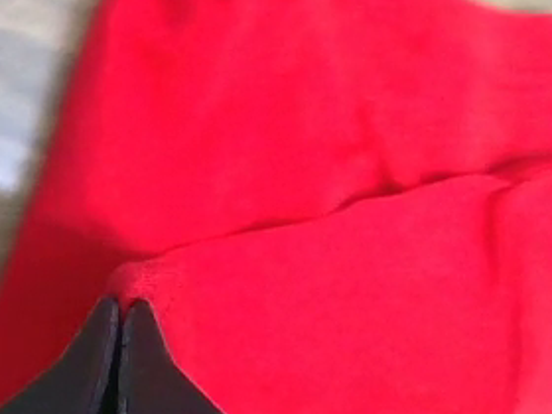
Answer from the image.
- I want the one farther from the camera, the spot at column 115, row 56 or the spot at column 444, row 4. Reply in plain English.
- The spot at column 444, row 4 is the farther one.
- What's the camera's distance to the spot at column 30, row 6? I need it in inches. Reply in plain English.
- The camera is 7.2 inches from the spot at column 30, row 6.
- does the camera sit more than 17 inches from the spot at column 178, row 184
Yes or no?
- no
- The spot at column 280, row 22 vs the spot at column 487, row 95, which is nearer the lens? Reply in plain English.
- The spot at column 280, row 22 is nearer.
- How far is the spot at column 493, row 275 from where the picture was taken? I need it in inches. Reply in plain English.
- 11.3 inches or so.
- Can you measure the spot at column 30, row 6 to the spot at column 178, row 184? I need it in inches. Reply in plain English.
- Estimated: 2.3 inches.
- Please compute the straight-line distance between the spot at column 493, row 275 and the spot at column 444, row 4. I need it in inches. Reply in plain English.
- It comes to 3.8 inches.
- Could you tell me how far apart the spot at column 280, row 22 and the spot at column 487, row 95 really are? I need it in inches. Reply in plain English.
- My estimate is 4.0 inches.
